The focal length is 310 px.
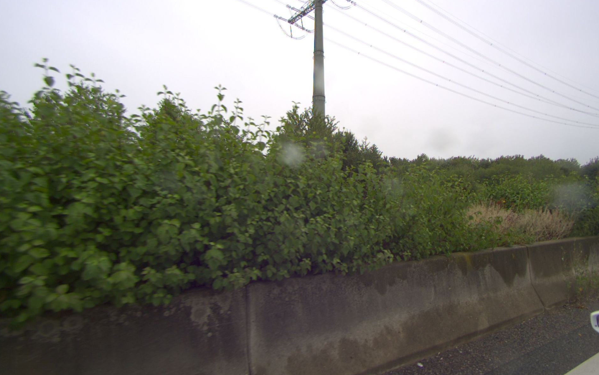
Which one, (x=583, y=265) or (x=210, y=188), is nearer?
(x=210, y=188)

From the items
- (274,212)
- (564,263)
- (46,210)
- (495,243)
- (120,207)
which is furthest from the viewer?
(564,263)

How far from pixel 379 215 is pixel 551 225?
3.86 metres

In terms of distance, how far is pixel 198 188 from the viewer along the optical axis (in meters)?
2.16

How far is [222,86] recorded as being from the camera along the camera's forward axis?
93.5 inches

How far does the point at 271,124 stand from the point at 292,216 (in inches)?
31.6

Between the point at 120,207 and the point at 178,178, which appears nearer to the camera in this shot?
the point at 178,178

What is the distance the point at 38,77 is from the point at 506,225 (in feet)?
18.0

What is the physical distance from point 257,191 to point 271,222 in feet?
1.28

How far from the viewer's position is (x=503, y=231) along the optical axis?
4579 mm

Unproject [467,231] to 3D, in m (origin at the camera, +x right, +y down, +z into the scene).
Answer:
(1.83, 0.46, 3.36)

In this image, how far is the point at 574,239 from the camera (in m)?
5.02

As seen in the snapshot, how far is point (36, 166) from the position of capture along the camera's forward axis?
2.00m

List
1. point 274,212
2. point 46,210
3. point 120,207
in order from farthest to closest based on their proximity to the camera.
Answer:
point 274,212
point 120,207
point 46,210

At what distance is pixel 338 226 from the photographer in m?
2.70

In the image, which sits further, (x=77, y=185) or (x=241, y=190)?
(x=241, y=190)

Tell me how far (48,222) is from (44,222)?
0.10 metres

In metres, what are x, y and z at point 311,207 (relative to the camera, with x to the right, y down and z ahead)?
(0.11, 0.18, 2.80)

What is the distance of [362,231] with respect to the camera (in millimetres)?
3010

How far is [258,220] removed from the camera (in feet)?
7.98

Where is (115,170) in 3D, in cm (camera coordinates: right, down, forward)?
(-122, -11, 209)

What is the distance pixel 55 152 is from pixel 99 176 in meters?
0.47

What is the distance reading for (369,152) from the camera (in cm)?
3113
